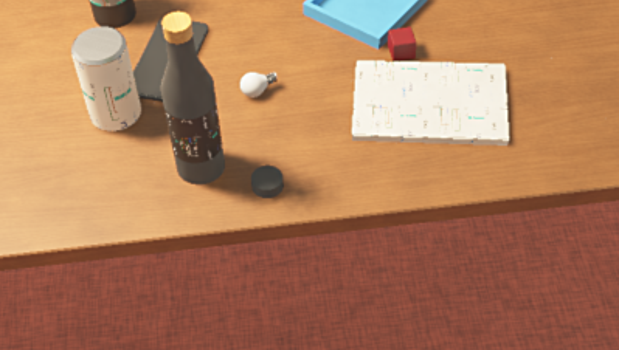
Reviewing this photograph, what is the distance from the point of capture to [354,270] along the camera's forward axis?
207.4 cm

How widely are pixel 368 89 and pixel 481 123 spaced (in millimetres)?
149

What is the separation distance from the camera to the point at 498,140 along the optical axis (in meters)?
1.243

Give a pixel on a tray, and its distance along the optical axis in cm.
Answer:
(365, 2), 141.9 cm

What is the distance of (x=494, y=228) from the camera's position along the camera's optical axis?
7.002 feet

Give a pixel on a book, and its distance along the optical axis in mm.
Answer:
(430, 102), 1283 mm

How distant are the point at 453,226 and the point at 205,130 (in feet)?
3.548

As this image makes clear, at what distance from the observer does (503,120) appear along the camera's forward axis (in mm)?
1261

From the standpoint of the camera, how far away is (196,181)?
1.217m

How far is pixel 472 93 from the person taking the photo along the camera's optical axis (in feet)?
4.236

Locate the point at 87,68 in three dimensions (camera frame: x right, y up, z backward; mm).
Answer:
(-262, 125, -1196)

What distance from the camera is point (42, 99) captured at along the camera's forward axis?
132.1cm

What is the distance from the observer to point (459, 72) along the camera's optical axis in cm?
131.6

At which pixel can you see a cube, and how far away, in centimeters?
(402, 44), 132.5 centimeters

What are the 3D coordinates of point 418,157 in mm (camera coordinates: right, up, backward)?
(131, 21, -1241)
